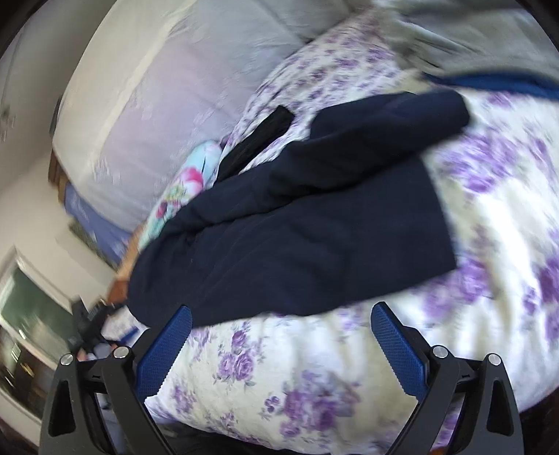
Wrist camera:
If you measured from the camera, would the surface at [432, 118] or the surface at [266, 59] be closer?

surface at [432, 118]

I'd like the distance from the camera to the surface at [335, 87]. In cm, please. Leave out the unit.

52.6

how far away is the surface at [266, 59] from the surface at [365, 424]
In cm, please. Leave out the unit.

95.8

Depth reading at the surface at [365, 424] in cm? Leave out the unit.

6.8

How far into the scene is the surface at [141, 139], counting from the camera in cm? Leave out the unit.

91.7

Say the depth of the surface at [134, 116]. In cm, please. Leave out the unit.

84.1

Is the separation between the surface at [307, 79] and the camera under 200 centimetres?

yes

